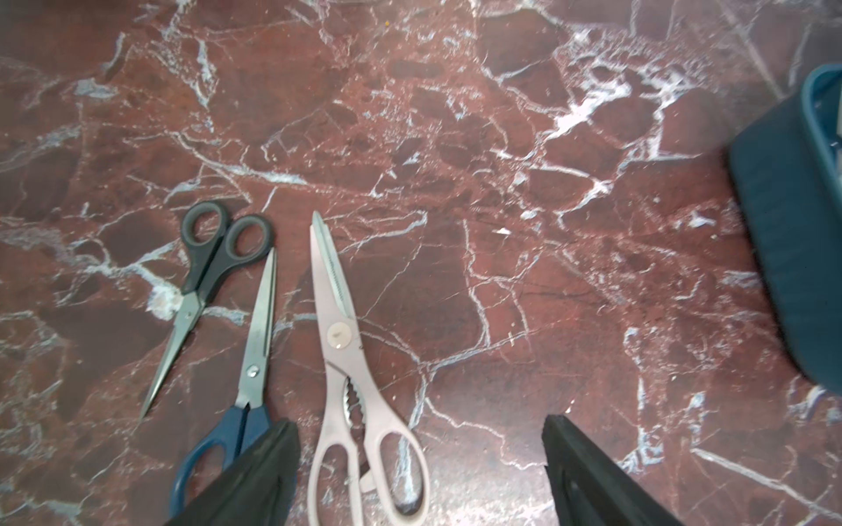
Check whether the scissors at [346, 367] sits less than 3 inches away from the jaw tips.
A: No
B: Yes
A
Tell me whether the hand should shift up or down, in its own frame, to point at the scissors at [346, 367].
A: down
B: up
A
